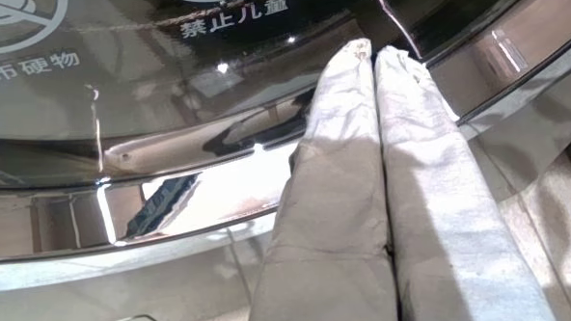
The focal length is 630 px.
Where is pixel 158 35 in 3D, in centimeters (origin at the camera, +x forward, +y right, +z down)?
(21.9, -4.5, -4.4)

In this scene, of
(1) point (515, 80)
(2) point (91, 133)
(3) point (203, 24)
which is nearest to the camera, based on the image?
(3) point (203, 24)

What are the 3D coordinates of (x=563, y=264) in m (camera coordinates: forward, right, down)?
(0.711, 0.311, 0.116)

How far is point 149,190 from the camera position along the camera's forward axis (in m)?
0.322

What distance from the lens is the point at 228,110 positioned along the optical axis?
0.287 m

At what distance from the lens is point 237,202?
340 mm

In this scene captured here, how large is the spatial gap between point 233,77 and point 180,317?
1.453ft

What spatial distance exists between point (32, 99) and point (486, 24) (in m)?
0.215

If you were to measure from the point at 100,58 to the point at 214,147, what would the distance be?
0.097 metres

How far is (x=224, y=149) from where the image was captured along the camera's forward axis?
12.33 inches

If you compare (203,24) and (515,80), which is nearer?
(203,24)

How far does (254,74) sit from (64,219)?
129mm

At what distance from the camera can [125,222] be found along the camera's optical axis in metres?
0.327

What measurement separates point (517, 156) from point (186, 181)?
33.6 cm

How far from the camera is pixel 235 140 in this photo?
311mm

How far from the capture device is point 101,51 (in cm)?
21.9

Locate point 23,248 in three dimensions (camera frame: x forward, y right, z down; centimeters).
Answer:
(31.6, -12.8, 4.2)

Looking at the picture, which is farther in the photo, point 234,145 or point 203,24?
point 234,145

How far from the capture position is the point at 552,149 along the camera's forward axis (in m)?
0.584

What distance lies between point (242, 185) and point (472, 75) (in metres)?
0.134

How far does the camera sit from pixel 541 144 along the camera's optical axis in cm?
54.9

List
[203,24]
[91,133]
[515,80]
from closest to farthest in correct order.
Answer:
[203,24] → [91,133] → [515,80]
